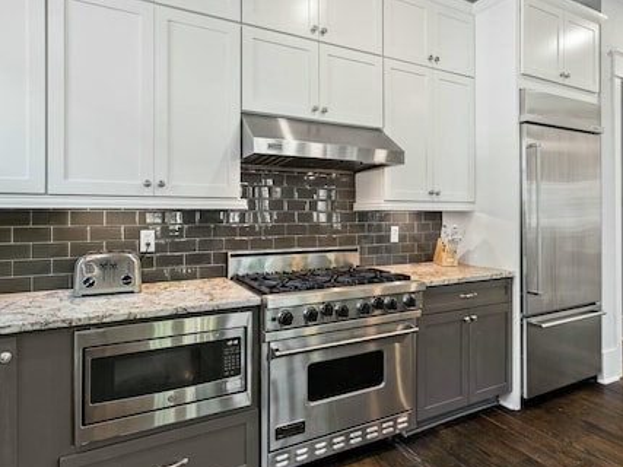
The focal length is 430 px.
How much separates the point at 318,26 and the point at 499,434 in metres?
2.64

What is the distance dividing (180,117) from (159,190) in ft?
1.23

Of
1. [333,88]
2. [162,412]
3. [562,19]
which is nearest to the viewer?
[162,412]

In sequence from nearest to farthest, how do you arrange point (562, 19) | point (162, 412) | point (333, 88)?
point (162, 412)
point (333, 88)
point (562, 19)

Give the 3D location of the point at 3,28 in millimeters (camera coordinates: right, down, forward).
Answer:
(-1274, -854, 1774)

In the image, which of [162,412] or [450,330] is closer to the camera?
[162,412]

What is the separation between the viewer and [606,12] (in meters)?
3.22

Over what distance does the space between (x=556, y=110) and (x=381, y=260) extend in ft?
5.28

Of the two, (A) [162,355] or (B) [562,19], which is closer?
(A) [162,355]

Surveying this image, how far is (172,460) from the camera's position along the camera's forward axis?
1.89m

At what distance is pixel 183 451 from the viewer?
1910mm

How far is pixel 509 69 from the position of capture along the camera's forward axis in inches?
109

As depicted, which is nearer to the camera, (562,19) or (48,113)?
(48,113)

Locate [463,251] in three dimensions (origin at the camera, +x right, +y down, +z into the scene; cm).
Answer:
(115, 13, 319)

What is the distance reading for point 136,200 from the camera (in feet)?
6.69

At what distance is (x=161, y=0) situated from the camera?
2028 mm

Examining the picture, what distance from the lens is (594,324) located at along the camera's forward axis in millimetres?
3137

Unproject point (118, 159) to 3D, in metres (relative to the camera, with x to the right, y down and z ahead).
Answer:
(-0.89, -0.35, 2.00)

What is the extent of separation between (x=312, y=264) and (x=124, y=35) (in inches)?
64.9

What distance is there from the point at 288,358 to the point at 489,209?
5.96 ft

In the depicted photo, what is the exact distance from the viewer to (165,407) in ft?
6.07

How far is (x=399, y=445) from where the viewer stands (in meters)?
2.47

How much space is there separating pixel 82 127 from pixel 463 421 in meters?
2.73
